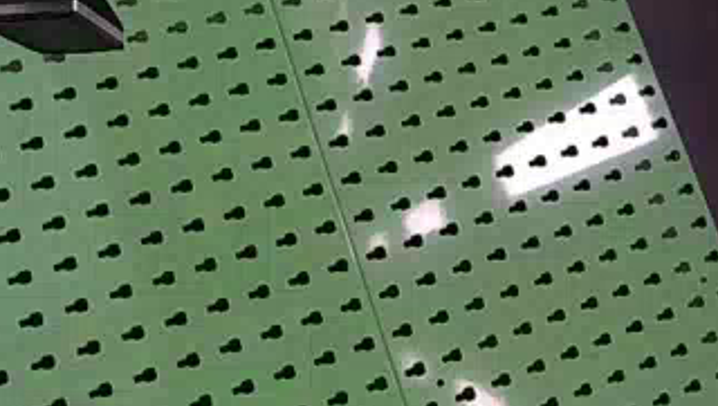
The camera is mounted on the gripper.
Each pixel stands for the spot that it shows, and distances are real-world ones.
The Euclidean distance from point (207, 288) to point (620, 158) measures 583 mm.
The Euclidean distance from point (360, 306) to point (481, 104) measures 330 mm.
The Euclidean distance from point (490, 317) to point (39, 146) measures 599 mm.
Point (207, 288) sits 571 mm from the camera.
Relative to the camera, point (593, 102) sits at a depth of 694 mm.
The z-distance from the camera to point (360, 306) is 608 mm.
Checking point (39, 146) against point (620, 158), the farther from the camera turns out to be point (620, 158).
